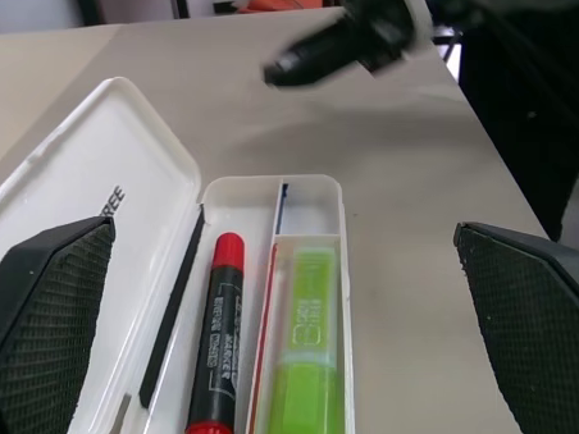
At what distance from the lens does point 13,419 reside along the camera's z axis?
0.060m

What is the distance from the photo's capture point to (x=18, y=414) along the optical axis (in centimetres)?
6.1

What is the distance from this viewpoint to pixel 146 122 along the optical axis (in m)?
0.298

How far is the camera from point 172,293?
250mm

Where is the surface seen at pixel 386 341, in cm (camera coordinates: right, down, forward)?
(4.4, 5.8, 24.0)

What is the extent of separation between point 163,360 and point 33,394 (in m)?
0.169

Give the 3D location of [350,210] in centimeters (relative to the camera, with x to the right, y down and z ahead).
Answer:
(3.7, -0.4, 32.0)

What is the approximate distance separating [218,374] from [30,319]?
0.491ft

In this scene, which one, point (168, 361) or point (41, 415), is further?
point (168, 361)

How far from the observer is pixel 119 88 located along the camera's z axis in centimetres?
28.4

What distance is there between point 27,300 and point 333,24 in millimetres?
328

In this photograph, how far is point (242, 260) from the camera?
27.0cm

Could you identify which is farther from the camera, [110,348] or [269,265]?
[269,265]

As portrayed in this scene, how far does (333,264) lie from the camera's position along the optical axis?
26.3 cm

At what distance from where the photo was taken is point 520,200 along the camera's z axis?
0.320 metres

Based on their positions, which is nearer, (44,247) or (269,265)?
(44,247)

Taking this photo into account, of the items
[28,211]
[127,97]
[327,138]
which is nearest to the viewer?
[28,211]

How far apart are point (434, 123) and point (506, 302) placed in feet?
1.114

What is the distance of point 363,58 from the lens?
0.355 m

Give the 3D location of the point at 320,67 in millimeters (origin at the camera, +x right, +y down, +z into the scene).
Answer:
(21, -105, 352)

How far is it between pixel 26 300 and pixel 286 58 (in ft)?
1.036

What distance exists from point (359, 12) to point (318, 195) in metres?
0.126

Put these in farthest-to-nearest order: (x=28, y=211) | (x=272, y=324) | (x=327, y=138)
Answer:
(x=327, y=138) → (x=272, y=324) → (x=28, y=211)
